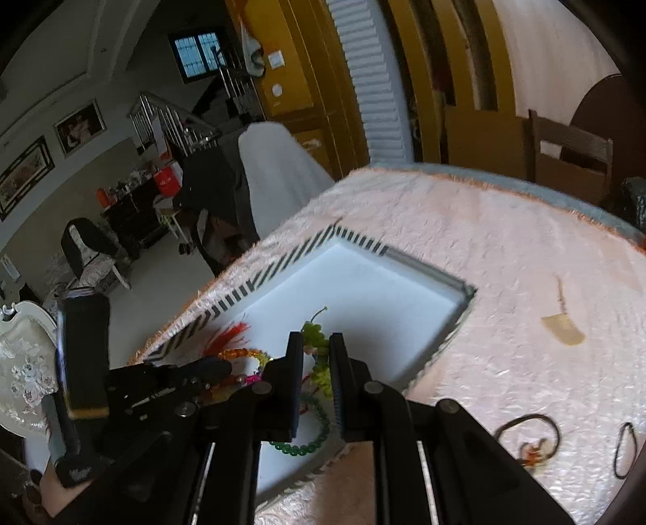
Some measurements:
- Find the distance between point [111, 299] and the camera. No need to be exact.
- 87 inches
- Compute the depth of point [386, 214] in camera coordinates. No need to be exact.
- 16 inches
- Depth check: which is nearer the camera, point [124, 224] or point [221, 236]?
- point [221, 236]
